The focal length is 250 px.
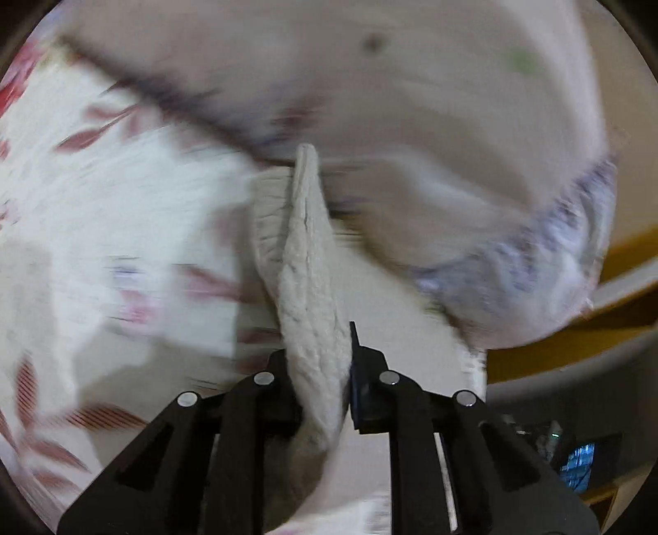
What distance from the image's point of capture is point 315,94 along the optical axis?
12.8 cm

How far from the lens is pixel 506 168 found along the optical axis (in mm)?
145

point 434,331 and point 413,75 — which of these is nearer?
point 413,75

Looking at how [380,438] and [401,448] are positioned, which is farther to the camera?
[380,438]

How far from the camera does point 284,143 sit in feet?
0.549

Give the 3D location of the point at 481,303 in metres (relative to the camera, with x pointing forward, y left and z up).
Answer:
(0.334, -0.235, -0.050)

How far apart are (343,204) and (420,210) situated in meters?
0.064

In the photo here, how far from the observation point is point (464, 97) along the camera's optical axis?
0.349ft

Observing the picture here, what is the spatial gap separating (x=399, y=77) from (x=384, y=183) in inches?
3.25

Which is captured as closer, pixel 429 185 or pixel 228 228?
pixel 228 228

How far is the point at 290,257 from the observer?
0.099 meters

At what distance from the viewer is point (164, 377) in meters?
0.097

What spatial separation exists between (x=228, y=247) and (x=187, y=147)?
0.070 metres

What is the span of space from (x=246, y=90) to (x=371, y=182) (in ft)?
0.363

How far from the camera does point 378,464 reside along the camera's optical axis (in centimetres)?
18.7

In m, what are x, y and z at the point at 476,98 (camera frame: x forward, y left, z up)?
(0.104, -0.088, 0.101)

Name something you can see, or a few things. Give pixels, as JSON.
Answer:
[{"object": "bedspread", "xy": [102, 185]}]

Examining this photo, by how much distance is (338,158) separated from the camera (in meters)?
0.169
